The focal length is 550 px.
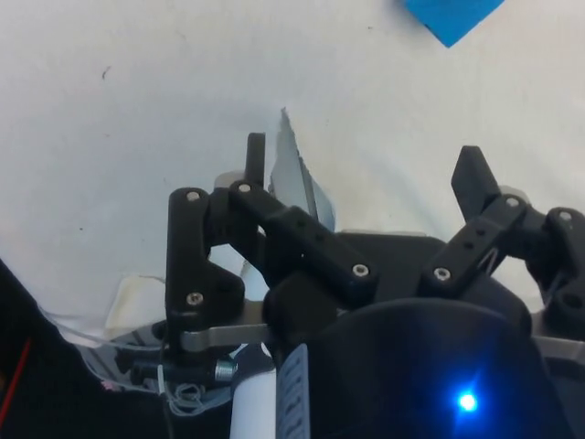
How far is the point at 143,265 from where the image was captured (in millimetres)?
672

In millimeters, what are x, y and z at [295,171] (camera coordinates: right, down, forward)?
(1, -58, 554)

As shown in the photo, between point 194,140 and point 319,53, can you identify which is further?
point 194,140

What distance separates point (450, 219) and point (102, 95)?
0.367m

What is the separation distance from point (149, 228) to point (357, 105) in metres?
0.275

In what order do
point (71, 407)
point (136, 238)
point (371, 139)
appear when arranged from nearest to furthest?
1. point (371, 139)
2. point (136, 238)
3. point (71, 407)

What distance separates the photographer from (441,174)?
550mm

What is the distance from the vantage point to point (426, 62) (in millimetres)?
464

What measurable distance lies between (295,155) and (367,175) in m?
0.076

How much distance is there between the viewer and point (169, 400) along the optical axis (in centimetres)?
87.4

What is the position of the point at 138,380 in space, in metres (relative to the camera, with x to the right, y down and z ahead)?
(-0.226, 0.218, 0.811)

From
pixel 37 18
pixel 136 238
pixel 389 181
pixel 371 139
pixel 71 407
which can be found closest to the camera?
pixel 37 18

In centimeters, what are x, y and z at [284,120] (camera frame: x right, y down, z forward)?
(-0.9, -9.9, 50.6)

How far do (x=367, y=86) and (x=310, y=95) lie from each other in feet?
0.165

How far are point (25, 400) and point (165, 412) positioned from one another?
0.896 ft

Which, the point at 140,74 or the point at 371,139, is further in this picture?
the point at 371,139

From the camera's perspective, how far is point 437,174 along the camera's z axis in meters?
0.551

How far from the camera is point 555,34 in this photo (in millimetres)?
443

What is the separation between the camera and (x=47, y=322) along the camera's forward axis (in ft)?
3.418

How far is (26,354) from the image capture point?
1016mm

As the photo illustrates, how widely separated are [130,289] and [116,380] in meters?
0.259

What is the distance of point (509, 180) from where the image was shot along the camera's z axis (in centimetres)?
55.5
